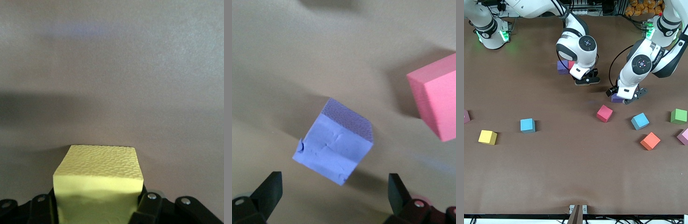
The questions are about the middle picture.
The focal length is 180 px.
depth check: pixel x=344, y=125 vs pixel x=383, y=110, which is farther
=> Pixel x=383, y=110
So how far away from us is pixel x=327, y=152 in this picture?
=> Around 0.180m
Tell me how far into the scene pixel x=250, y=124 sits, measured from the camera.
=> Around 0.243m
